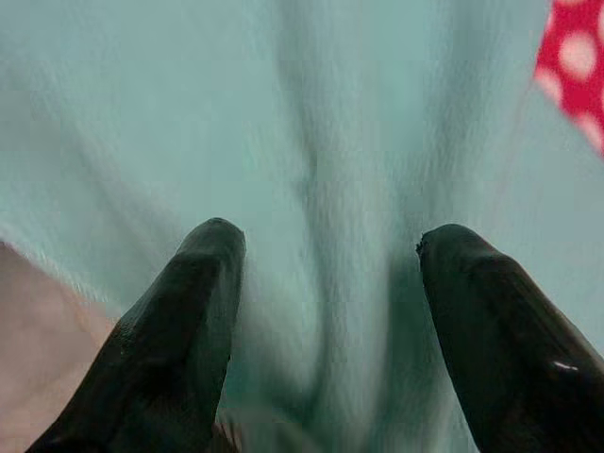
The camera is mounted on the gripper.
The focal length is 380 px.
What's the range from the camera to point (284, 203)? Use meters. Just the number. 0.111
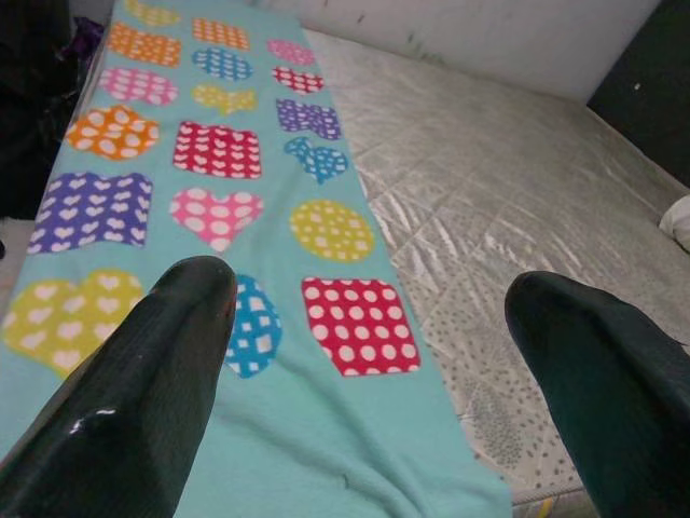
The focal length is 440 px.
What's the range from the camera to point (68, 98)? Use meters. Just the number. 0.947
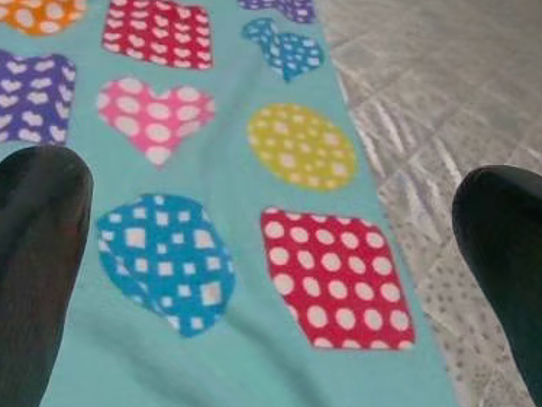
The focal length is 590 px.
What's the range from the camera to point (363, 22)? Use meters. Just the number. 0.970
